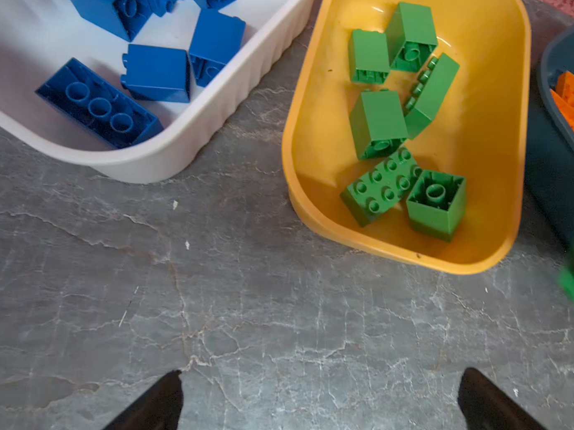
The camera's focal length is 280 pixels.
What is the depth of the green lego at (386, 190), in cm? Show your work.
True span ≈ 3.0 cm
Endpoints: (371, 170), (395, 203)
Span in pixels = √((395 - 371)² + (203 - 170)²) = 41 px
Distance from the camera = focal length × true span / span in pixels = 280 × 3.0 / 41 = 20.5 cm
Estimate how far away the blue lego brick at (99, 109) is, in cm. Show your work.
True span ≈ 3.2 cm
Endpoints: (86, 127), (115, 88)
Span in pixels = √((115 - 86)² + (127 - 88)²) = 49 px
Distance from the camera = focal length × true span / span in pixels = 280 × 3.2 / 49 = 18.3 cm
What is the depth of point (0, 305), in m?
0.169
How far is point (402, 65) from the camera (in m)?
0.264
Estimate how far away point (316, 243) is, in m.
0.221
